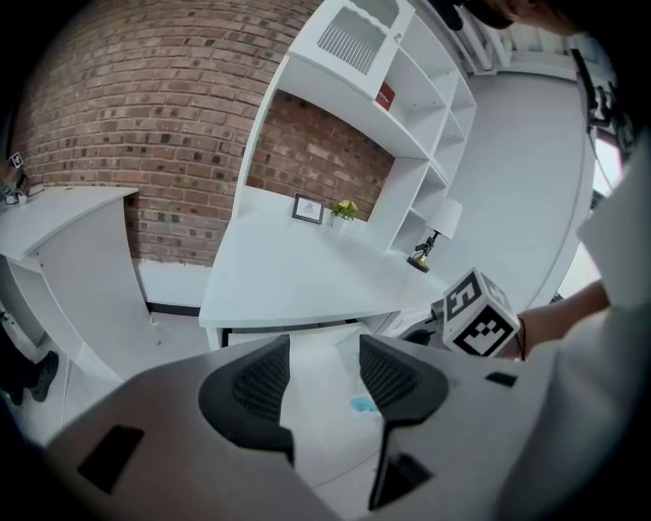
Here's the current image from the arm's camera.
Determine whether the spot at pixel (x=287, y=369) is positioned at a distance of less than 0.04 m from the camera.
No.
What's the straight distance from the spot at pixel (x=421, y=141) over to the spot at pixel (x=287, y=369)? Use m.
0.979 m.
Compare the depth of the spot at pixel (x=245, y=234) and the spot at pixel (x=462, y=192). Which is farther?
The spot at pixel (x=462, y=192).
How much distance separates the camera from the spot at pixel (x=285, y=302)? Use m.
0.216 m.
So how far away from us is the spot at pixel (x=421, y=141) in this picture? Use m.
0.587 m.
